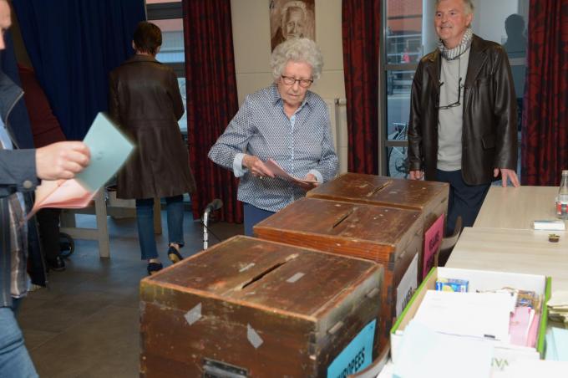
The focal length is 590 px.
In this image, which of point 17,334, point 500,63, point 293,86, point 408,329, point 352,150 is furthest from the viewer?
point 352,150

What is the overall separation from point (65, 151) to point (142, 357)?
43 cm

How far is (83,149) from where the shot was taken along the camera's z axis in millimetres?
1159

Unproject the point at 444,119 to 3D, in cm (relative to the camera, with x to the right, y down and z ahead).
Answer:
(77, -33, 280)

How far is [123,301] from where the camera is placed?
11.5 ft

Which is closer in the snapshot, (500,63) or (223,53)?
(500,63)

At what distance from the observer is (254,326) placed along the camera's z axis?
96 centimetres

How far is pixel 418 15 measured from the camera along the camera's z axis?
180 inches

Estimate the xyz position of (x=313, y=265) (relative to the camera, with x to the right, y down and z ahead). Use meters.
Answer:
(0.06, 0.15, 1.15)

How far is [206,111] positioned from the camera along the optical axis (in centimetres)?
515

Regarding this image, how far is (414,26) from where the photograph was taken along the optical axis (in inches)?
181

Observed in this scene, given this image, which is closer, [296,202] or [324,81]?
[296,202]

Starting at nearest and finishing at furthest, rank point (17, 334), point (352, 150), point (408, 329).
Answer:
point (408, 329) → point (17, 334) → point (352, 150)

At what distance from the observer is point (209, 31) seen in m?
5.00

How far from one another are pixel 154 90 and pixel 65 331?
5.07 ft

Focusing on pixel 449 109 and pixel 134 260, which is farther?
pixel 134 260

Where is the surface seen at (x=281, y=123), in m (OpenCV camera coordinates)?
(-0.01, -0.24, 2.17)

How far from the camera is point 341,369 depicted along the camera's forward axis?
1.01m

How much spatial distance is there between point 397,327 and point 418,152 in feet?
6.55

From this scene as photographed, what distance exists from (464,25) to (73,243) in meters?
3.22

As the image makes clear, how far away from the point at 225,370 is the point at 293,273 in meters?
0.22

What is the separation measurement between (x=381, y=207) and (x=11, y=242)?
3.23ft

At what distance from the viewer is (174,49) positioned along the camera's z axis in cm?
569
